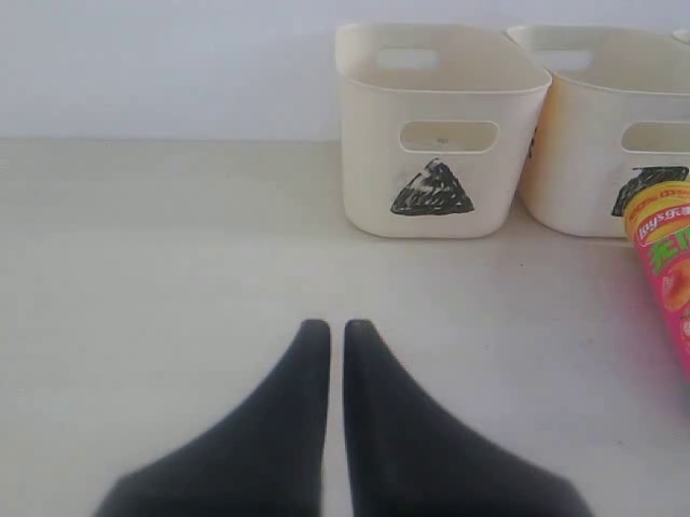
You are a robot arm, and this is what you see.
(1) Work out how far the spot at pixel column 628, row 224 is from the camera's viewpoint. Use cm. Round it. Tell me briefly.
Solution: Close to 44 centimetres.
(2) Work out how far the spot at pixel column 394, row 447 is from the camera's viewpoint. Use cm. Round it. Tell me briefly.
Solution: Close to 6 centimetres.
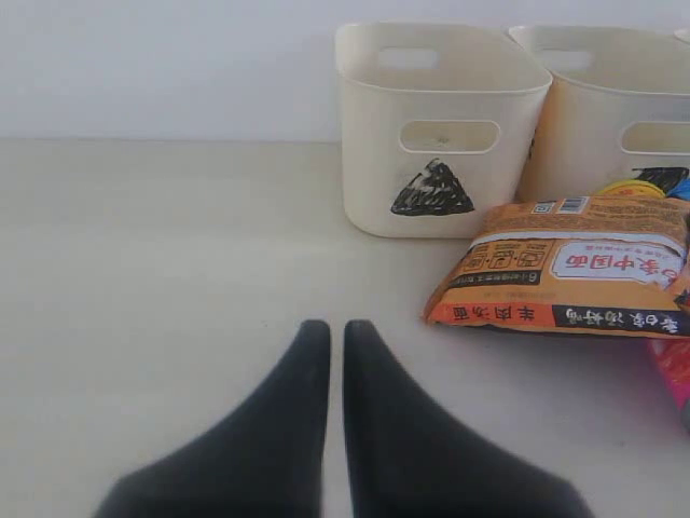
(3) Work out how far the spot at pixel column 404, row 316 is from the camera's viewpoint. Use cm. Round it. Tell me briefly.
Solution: Close to 39 centimetres.
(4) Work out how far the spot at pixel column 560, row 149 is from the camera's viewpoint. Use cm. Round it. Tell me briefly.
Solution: Close to 45 centimetres.
